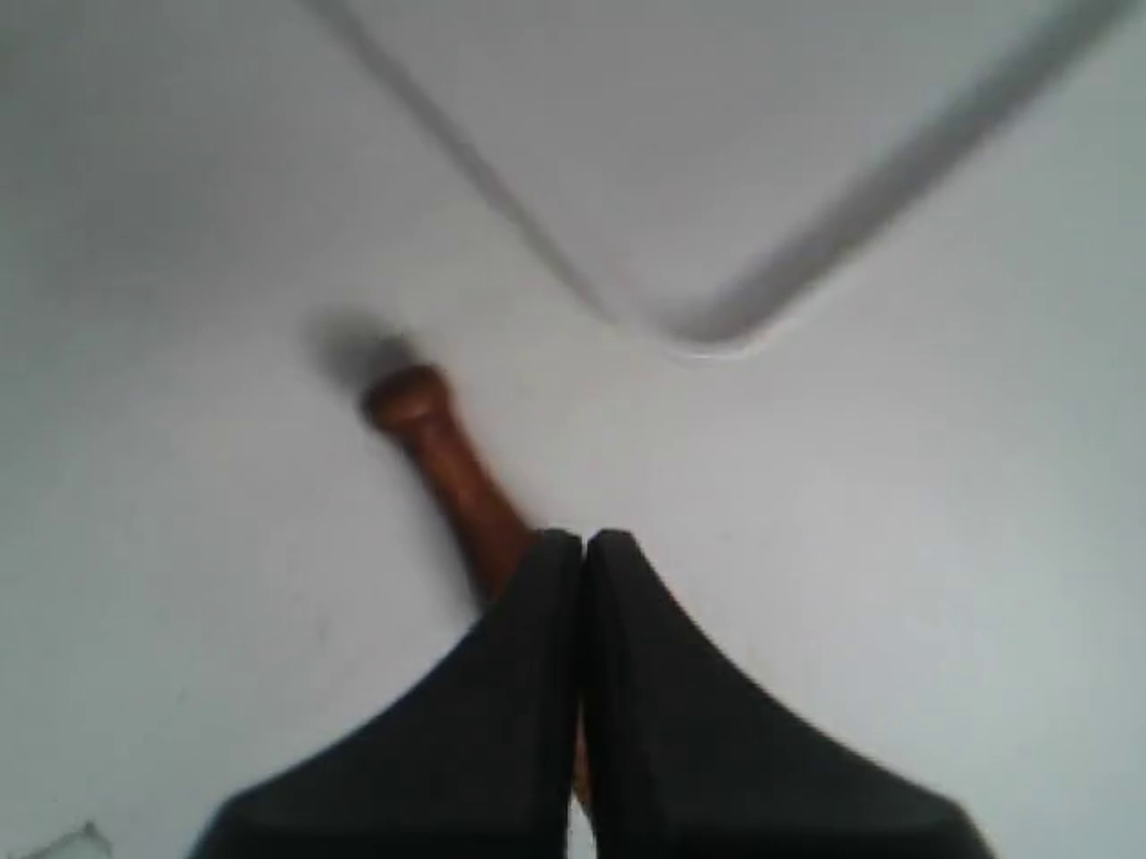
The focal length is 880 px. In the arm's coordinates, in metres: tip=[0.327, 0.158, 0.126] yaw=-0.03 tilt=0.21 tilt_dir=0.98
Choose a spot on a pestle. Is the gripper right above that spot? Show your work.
Pestle: pixel (444, 462)
Spot straight below the gripper: (518, 430)
Gap right in the picture ≈ -0.020 m
Gap up in the picture ≈ -0.008 m
Picture right, in the arm's axes = (cos(yaw), sin(yaw)) = (cos(-0.03), sin(-0.03)) = (1.000, -0.030)
Picture up, in the arm's axes = (-sin(yaw), cos(yaw)) = (0.030, 1.000)
Move = gap right × picture right + gap up × picture up = -0.020 × (1.000, -0.030) + (-0.008) × (0.030, 1.000) = (-0.020, -0.007) m
New position = tip + move = (0.327, 0.158) + (-0.020, -0.007) = (0.307, 0.151) m
Length of the move = √((-0.020)² + (-0.007)²) = 0.021 m
Lined up (within 0.02 m)? 0.021 ≥ 0.02, so no
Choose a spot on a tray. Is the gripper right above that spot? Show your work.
Tray: pixel (717, 330)
Spot straight below the gripper: (518, 430)
Gap right in the picture ≈ 0.056 m
Gap up in the picture ≈ 0.029 m
Picture right, in the arm's axes = (cos(yaw), sin(yaw)) = (cos(-0.03), sin(-0.03)) = (1.000, -0.030)
Picture up, in the arm's axes = (-sin(yaw), cos(yaw)) = (0.030, 1.000)
Move = gap right × picture right + gap up × picture up = 0.056 × (1.000, -0.030) + 0.029 × (0.030, 1.000) = (0.057, 0.027) m
New position = tip + move = (0.327, 0.158) + (0.057, 0.027) = (0.384, 0.185) m
Length of the move = √(0.057² + 0.027²) = 0.063 m
Lined up (within 0.02 m)? 0.063 ≥ 0.02, so no
